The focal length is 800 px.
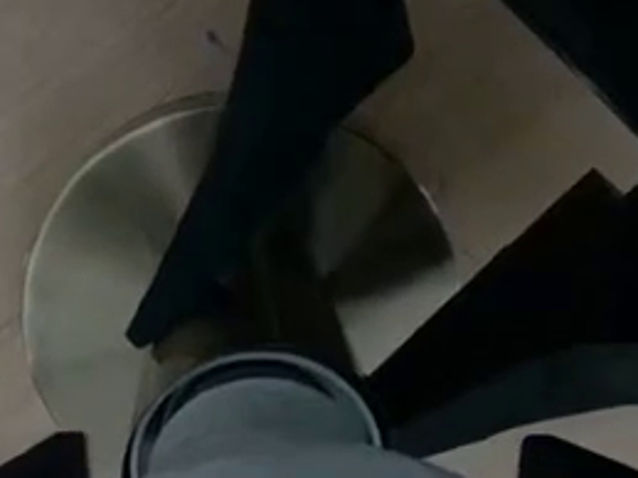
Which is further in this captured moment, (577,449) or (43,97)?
(43,97)

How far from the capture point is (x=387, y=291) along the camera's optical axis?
0.19 m

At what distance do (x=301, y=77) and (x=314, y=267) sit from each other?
7.1 centimetres

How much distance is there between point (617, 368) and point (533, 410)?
0.01m

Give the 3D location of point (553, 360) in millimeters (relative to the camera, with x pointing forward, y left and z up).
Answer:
(125, -35, -19)

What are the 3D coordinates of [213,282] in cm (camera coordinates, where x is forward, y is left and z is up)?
(13.1, 1.8, -0.7)

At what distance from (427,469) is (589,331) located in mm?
61

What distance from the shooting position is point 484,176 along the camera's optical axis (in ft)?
0.63

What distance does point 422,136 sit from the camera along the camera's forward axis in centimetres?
18.7

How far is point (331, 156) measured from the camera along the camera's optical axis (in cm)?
17.8

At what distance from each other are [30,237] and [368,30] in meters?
0.11

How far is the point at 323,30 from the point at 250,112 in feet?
0.06

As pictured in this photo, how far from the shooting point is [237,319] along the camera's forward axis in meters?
0.13

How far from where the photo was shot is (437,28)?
0.596ft

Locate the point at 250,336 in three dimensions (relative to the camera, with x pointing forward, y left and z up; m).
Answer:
(0.122, 0.011, -0.015)

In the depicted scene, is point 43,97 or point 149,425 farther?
point 43,97

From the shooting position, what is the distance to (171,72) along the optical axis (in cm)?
17.5

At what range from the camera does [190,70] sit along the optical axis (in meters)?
0.17

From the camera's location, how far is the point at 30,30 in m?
0.17

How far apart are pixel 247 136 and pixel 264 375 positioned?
0.112ft
